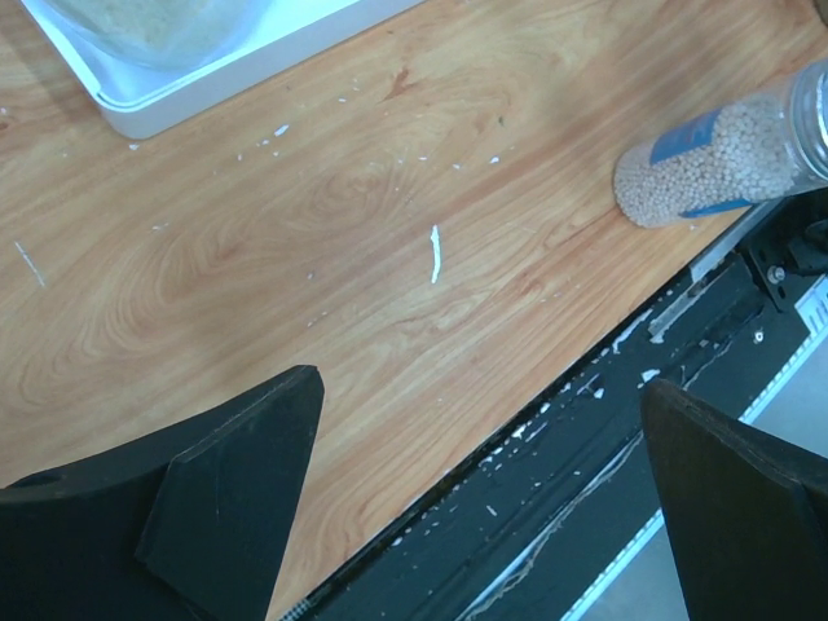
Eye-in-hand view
If the gripper were to line up with the white tray seen at (141, 113), would it shift left or right?
A: right B: left
=> B
With 10cm more along my pointing direction, would I still be short of the blue label seen at (694, 135)?
A: Yes B: No
=> A
In which lateral direction, left or right, does the blue label seen at (694, 135) sit relative to the gripper?
A: right B: left
=> A
Range to the white tray seen at (141, 113)?
A: 11cm B: 24cm
=> B
